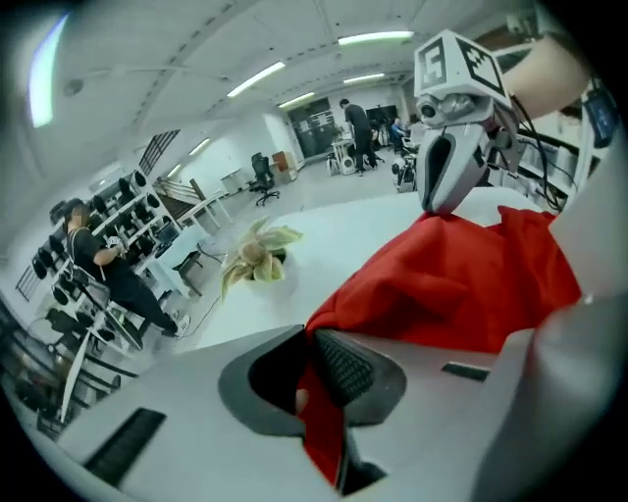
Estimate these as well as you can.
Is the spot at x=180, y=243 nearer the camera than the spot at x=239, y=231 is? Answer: yes
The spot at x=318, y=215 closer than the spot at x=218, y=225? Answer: yes
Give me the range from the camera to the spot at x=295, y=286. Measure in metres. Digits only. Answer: 0.174
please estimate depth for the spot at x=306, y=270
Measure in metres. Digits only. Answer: 0.190
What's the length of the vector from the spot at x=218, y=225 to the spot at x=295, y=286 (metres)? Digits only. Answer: 3.863
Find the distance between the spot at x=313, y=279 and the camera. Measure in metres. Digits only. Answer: 0.174
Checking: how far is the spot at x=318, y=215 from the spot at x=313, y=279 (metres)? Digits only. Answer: 0.167
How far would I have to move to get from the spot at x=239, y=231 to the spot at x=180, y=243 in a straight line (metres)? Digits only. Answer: 1.351
